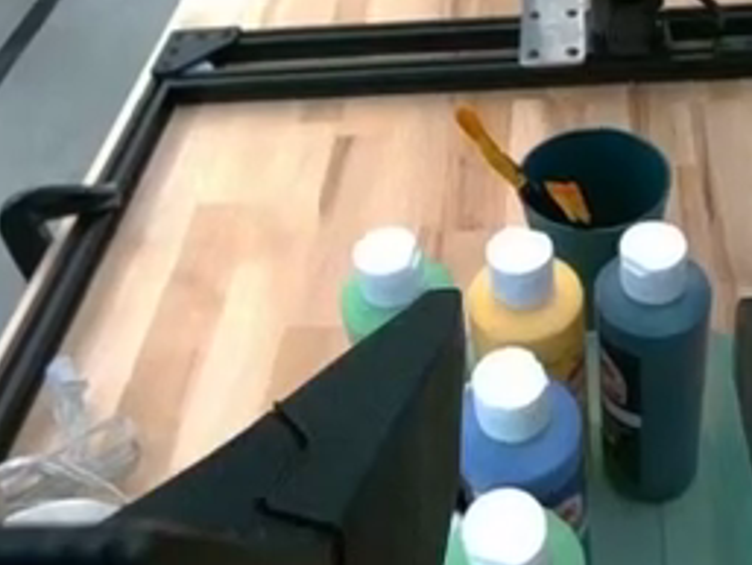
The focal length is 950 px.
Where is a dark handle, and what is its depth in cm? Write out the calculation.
Position in the image: (33, 206)
Endpoints: (5, 249), (85, 185)
Size in pixels = √((85 − 5)² + (249 − 185)²) = 102 px
Physical size ≈ 7.1 cm
Depth = focal length × physical size / size in pixels = 950 × 7.1 / 102 = 66.1 cm
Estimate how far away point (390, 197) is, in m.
0.662
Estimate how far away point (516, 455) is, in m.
0.344
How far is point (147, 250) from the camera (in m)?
0.643
